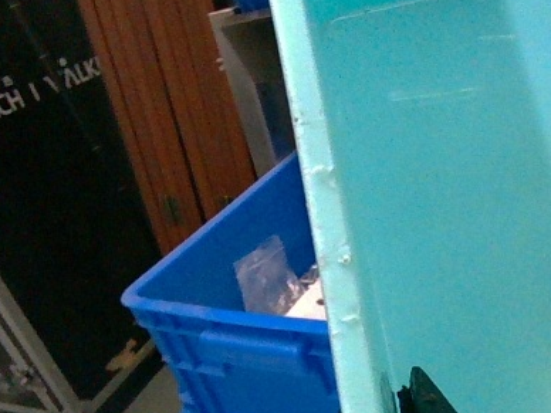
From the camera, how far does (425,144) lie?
0.540 feet

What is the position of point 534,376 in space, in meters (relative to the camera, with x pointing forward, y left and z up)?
(0.144, -0.069, -0.045)

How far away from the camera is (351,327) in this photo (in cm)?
7.0

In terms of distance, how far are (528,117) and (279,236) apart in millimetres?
656

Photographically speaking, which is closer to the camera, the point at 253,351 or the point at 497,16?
the point at 497,16

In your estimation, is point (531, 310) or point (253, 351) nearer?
point (531, 310)

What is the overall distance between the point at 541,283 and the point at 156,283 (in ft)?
1.55

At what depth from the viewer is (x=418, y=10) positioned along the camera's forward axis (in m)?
0.18

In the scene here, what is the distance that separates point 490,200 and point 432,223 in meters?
0.02

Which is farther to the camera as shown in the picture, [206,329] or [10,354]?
[10,354]

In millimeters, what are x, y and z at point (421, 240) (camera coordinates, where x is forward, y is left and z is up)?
(158, -41, -9)

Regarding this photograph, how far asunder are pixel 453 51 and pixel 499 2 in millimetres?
22

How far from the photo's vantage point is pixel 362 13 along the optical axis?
18.3cm

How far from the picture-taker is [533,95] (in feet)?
0.54

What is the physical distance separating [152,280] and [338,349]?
0.53 metres

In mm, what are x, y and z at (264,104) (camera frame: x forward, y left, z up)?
(852, 13, 146)

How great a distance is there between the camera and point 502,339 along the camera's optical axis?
0.15 meters

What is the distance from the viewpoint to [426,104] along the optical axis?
0.17m

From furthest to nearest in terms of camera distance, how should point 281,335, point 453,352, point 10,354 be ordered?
1. point 10,354
2. point 281,335
3. point 453,352

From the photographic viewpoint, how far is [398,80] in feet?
0.56

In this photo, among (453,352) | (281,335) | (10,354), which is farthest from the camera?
(10,354)

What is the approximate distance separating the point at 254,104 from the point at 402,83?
70.1 centimetres

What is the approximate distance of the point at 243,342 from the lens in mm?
508
